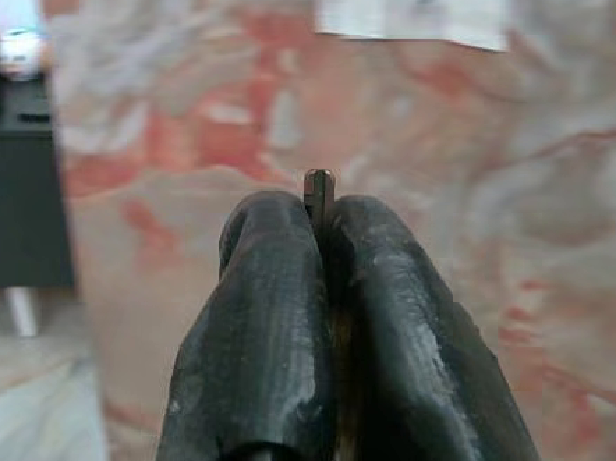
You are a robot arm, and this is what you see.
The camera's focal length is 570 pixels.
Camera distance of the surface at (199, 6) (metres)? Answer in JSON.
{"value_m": 0.279}
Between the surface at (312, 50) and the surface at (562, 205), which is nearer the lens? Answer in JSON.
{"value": "surface at (312, 50)"}
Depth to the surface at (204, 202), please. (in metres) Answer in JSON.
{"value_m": 0.333}
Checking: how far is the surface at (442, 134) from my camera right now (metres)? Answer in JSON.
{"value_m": 0.325}
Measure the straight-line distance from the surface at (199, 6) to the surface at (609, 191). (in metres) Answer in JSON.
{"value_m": 0.268}
